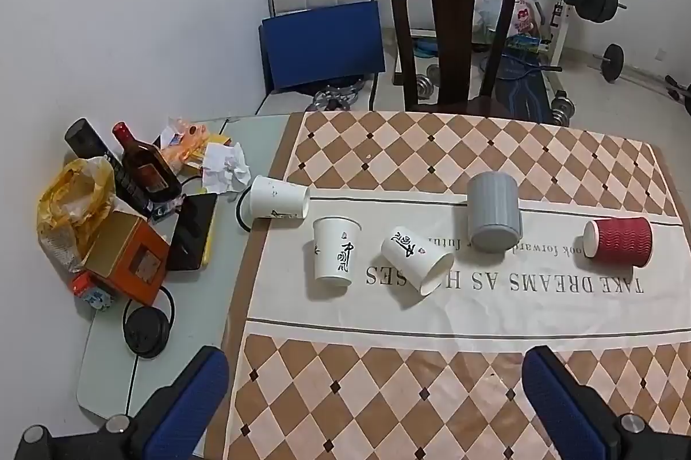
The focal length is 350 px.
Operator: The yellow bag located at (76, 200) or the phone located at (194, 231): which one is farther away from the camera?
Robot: The phone
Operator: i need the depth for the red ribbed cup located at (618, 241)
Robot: 47.8 cm
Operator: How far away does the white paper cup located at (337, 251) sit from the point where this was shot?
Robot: 50.4 cm
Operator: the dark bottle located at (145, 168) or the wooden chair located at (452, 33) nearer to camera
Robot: The dark bottle
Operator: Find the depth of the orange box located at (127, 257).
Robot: 46.1 cm
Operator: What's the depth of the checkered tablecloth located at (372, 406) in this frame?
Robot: 44.7 cm
